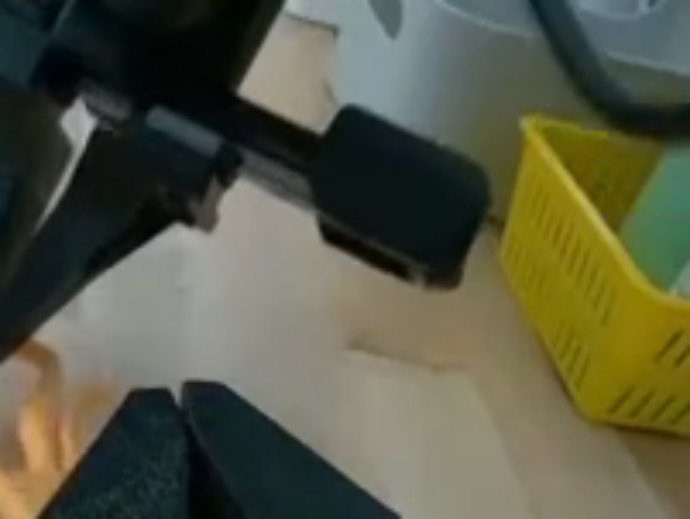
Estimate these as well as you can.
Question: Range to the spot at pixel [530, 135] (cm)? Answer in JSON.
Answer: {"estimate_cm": 42.0}

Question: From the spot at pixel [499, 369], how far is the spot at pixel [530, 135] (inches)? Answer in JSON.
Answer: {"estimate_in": 3.4}

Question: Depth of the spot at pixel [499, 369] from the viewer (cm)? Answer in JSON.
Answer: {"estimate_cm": 39.2}

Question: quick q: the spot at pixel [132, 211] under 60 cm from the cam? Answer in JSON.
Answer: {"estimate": true}

